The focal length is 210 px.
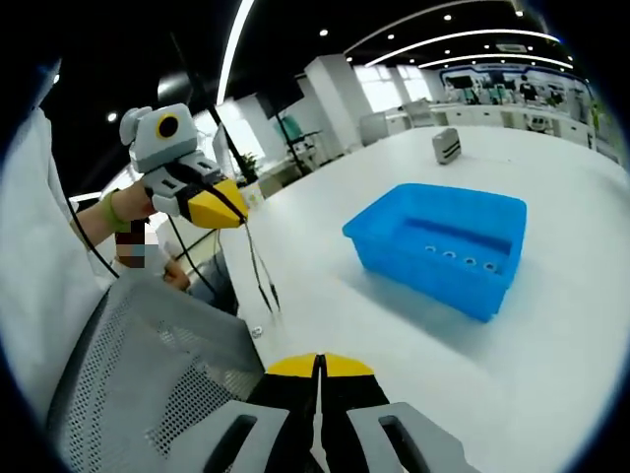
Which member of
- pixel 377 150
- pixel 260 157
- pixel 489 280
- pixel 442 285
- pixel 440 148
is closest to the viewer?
pixel 489 280

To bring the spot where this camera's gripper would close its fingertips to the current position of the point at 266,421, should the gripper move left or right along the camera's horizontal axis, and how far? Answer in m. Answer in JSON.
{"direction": "left", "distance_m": 0.019}

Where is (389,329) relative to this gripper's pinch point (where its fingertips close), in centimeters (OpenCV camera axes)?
(5.6, 0.3, 3.3)

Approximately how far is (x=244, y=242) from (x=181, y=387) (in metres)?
0.38

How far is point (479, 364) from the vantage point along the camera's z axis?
9.7 centimetres

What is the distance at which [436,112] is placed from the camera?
1.99 m

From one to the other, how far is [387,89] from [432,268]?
6038 mm

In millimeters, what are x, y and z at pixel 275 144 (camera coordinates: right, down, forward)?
(-889, -2241, 3837)

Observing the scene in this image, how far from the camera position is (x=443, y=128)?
743mm

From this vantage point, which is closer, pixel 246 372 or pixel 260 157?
pixel 246 372

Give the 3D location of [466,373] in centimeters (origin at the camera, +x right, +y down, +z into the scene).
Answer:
(10.2, 8.4, 9.8)

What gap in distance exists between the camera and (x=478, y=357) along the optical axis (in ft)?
0.33

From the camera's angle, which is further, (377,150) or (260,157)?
(260,157)

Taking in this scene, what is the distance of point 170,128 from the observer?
0.14 meters

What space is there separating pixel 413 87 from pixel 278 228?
21.601ft

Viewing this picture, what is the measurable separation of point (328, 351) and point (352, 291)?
0.231 ft

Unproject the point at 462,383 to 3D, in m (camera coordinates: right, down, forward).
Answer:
(0.097, 0.089, 0.094)

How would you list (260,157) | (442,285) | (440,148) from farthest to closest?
(260,157), (440,148), (442,285)

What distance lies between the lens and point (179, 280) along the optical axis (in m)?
0.84

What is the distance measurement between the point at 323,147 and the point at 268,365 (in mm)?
4810

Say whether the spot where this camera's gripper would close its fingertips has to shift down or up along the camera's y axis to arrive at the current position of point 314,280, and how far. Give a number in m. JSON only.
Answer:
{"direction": "up", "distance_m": 0.028}

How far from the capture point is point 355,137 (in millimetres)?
3623

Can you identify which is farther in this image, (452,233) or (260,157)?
(260,157)

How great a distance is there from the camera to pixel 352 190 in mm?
448

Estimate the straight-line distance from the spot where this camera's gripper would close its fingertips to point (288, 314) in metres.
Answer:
0.10

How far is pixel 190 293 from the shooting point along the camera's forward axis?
85.1 cm

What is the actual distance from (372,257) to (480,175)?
1.001 ft
